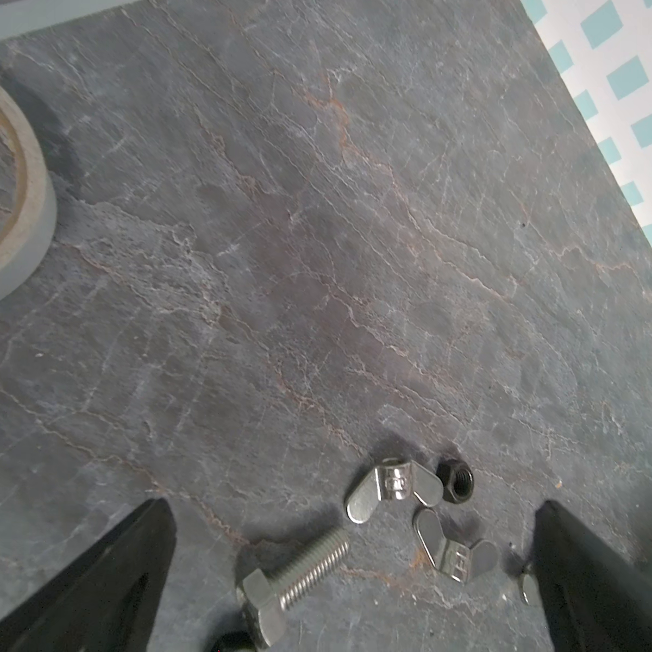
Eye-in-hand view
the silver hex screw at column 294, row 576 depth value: 156 mm.
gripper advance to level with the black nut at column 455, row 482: 95 mm.
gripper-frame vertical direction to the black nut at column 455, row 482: Down.
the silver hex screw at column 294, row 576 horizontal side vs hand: Left.
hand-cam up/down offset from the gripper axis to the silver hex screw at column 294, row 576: 76 mm down.
